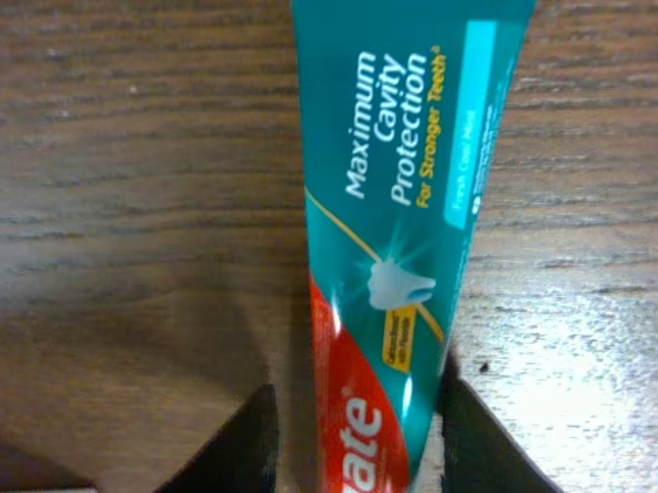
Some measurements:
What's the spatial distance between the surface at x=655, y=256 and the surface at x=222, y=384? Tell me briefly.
9 cm
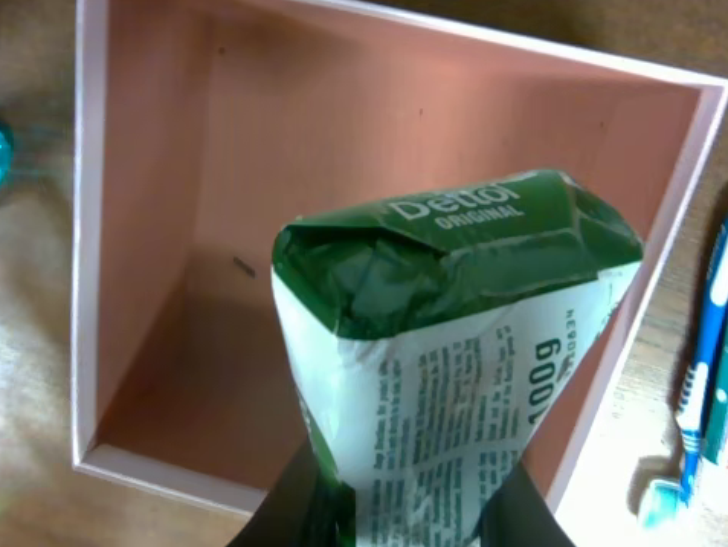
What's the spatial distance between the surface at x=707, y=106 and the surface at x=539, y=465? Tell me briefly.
15 cm
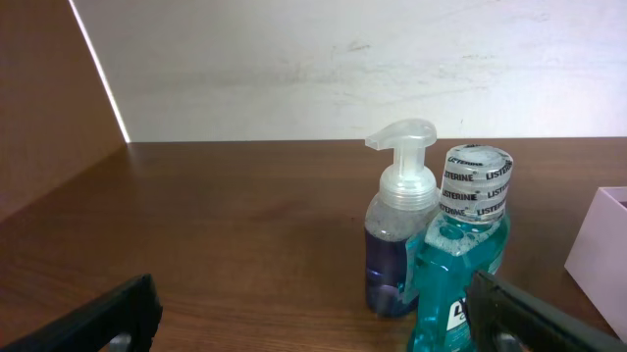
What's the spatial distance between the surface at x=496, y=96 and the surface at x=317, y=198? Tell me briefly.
37 cm
